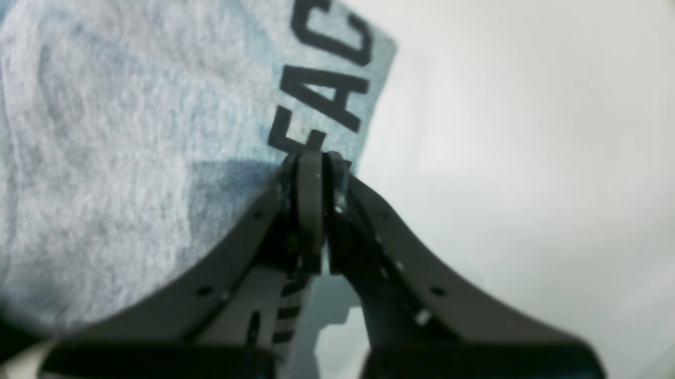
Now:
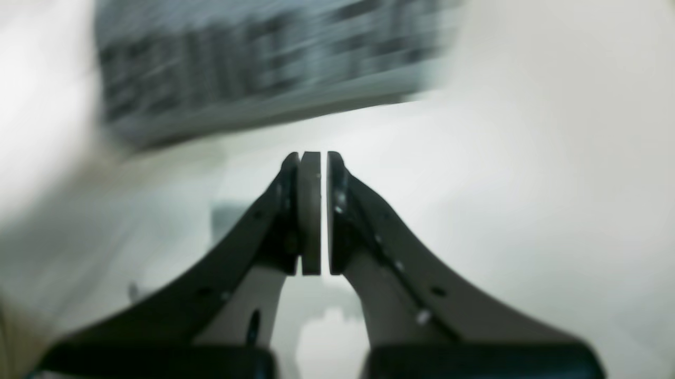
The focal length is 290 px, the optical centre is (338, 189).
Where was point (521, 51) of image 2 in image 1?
[547, 89]
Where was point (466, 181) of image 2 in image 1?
[470, 255]
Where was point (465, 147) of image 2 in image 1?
[469, 213]
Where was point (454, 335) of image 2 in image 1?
on the gripper
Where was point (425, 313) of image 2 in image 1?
on the gripper
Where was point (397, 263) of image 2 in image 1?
on the gripper
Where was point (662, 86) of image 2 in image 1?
out of view
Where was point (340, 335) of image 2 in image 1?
out of view
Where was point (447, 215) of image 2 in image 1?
hidden
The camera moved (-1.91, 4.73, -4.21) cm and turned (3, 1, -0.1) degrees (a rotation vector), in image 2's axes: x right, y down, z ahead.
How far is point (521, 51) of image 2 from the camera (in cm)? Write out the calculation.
Same point in image 1: (547, 89)
Lens distortion: small
Corrected for the turn = (547, 89) rotated by (-3, -1, 0.1) degrees = (536, 107)
Parallax in y = 107 - 51 = 56 px
Pixels from centre = 107 - 189 = -82 px
Depth = (focal length * move down - pixels from centre * move ahead) / parallax = (290 * 4.73 - (-82) * (-4.21)) / 56 = (1371.7 - 345.22) / 56 = 1026.48 / 56 = 18.3 cm
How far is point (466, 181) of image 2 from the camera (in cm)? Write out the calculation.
Same point in image 1: (470, 255)
Lens distortion: small
Corrected for the turn = (470, 255) rotated by (-3, -1, 0.1) degrees = (466, 271)
Parallax in y = 271 - 181 = 90 px
Pixels from centre = 271 - 189 = 82 px
Depth = (focal length * move down - pixels from centre * move ahead) / parallax = (290 * 4.73 - 82 * (-4.21)) / 90 = (1371.7 - (-345.22)) / 90 = 1716.92 / 90 = 19.1 cm
